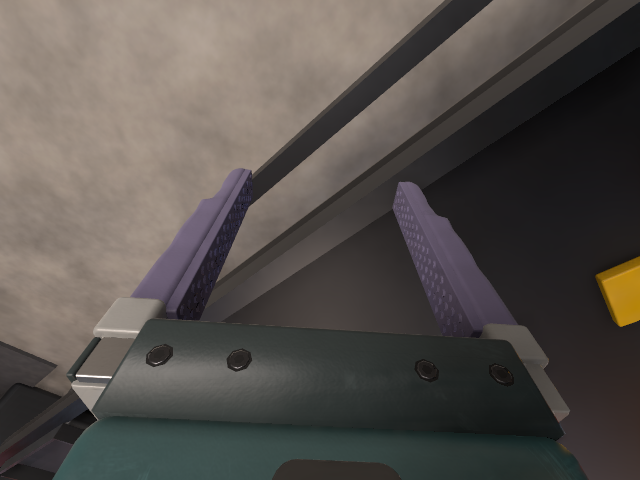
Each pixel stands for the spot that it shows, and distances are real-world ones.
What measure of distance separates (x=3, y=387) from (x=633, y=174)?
304.2 centimetres

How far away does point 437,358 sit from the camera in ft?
0.198

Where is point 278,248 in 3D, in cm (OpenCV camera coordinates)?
(-3.3, 0.7, 23.4)

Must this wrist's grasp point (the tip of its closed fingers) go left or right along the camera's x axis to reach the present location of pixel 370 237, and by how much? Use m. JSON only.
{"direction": "right", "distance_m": 0.039}

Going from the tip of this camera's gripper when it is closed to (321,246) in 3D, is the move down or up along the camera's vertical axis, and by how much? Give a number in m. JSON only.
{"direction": "down", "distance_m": 0.034}

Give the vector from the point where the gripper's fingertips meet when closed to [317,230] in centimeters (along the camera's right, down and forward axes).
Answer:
(-0.4, 2.2, 4.3)

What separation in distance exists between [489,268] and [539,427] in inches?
9.21

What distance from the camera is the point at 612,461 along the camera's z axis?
51.1 centimetres

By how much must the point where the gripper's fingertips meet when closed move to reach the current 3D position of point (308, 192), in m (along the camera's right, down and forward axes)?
(-0.046, -0.150, 0.930)

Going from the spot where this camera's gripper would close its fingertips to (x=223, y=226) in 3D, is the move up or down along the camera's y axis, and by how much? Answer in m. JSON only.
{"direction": "down", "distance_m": 0.024}

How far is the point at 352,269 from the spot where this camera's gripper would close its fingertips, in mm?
111

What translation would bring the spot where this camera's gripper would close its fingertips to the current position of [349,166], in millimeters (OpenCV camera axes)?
(102, -232, 870)

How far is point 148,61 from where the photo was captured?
2.807ft

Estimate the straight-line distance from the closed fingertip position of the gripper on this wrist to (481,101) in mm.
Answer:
106

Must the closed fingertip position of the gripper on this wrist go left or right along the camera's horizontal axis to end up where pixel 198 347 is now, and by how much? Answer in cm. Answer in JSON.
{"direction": "left", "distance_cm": 2.7}

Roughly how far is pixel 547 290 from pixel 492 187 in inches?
5.33

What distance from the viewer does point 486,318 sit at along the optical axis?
0.083m

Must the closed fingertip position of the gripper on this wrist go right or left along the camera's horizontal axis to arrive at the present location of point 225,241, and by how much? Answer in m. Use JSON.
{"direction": "left", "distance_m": 0.041}

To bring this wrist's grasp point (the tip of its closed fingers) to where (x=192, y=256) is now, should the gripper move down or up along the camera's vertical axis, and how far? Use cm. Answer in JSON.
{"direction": "down", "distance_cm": 3.4}

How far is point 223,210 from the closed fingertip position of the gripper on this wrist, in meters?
0.064
